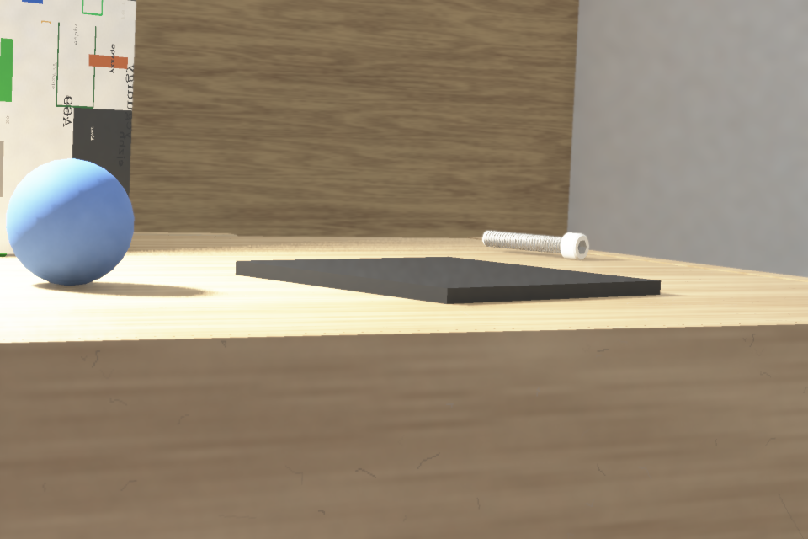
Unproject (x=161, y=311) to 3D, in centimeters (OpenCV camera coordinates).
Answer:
(-5.4, 0.9, 41.8)

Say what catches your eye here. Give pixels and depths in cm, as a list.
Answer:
- tile [448,279]: 49.4 cm

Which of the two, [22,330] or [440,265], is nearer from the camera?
[22,330]

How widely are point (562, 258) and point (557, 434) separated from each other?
246 millimetres

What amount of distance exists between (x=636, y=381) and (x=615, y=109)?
4.116 metres

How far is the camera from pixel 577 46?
4.611 meters

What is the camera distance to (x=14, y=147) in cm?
55.4

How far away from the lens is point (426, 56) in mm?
4352

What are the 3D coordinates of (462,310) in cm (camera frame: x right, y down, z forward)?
(1.4, 1.0, 45.2)

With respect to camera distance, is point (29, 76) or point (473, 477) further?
point (29, 76)

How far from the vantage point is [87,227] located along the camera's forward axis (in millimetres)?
455

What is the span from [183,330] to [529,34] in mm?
4197

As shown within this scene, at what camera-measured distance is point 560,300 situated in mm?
492

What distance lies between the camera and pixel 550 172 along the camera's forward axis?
459.8 cm

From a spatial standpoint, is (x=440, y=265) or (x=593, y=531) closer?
(x=593, y=531)

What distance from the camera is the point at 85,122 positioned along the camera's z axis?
0.579 metres

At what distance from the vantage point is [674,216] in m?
4.339
